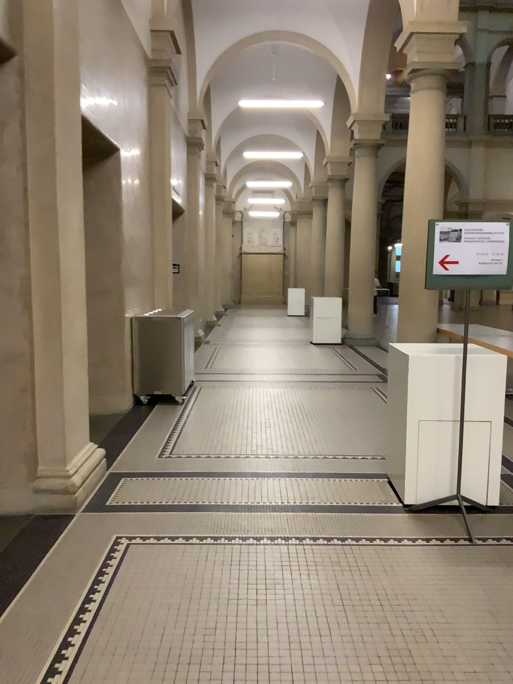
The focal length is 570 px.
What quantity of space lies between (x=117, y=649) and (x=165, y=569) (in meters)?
0.62

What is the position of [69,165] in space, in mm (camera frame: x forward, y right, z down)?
(3471, -1148, -1064)

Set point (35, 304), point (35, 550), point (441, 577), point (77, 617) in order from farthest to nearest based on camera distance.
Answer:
1. point (35, 304)
2. point (35, 550)
3. point (441, 577)
4. point (77, 617)

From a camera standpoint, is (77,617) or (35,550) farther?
(35,550)

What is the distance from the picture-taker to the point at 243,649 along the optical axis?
2270 millimetres

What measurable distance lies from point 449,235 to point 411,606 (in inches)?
78.7

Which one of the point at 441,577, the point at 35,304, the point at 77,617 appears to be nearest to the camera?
the point at 77,617

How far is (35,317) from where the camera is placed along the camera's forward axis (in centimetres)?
344

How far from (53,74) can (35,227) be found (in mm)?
909

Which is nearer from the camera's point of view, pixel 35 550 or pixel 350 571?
pixel 350 571

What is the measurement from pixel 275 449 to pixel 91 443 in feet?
4.95

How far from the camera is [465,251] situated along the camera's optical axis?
330cm

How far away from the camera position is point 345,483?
4.05 m

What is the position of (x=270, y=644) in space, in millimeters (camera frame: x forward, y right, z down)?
(2303, 50, 1231)

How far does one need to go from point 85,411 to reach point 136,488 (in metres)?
0.65

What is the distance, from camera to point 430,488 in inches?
143

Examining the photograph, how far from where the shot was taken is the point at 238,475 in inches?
165

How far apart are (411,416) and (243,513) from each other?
3.98 feet

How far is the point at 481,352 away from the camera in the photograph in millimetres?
3568

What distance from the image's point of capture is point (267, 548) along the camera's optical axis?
122 inches

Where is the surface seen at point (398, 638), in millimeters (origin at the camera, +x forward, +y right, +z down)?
(2344, 579, 1231)

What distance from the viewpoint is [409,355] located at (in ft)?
11.9

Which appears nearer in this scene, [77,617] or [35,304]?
[77,617]
